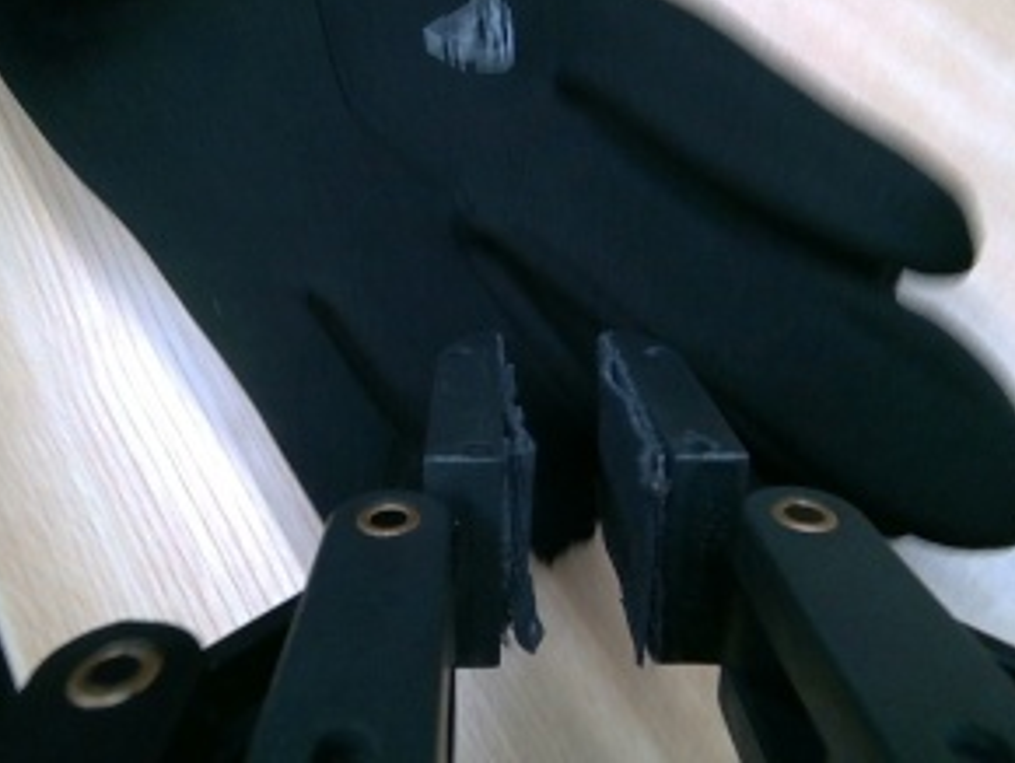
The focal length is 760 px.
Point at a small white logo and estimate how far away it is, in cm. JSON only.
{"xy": [470, 36], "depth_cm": 14.8}
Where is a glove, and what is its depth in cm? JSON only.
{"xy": [421, 141], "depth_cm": 13.7}
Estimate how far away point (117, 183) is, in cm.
14.9
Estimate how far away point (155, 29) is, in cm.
15.9
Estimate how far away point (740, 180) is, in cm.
11.6
